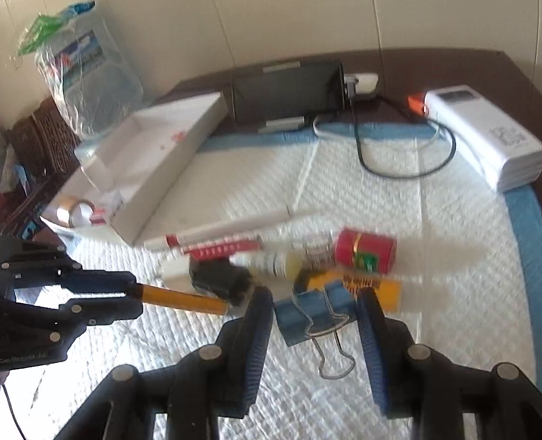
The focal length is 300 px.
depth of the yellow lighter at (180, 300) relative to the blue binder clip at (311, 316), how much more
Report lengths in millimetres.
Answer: I'd say 94 millimeters.
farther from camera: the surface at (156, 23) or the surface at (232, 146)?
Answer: The surface at (156, 23) lies farther out.
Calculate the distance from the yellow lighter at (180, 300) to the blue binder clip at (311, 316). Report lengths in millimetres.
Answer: 126 millimeters or so.
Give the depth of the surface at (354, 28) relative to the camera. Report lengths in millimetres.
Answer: I'd say 563 millimeters.
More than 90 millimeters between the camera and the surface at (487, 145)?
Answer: yes
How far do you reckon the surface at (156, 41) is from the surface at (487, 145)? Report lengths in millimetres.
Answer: It's about 893 millimeters.
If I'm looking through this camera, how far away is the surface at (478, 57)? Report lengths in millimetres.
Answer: Roughly 422 millimeters.
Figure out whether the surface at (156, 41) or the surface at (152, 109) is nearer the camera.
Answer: That would be the surface at (152, 109).
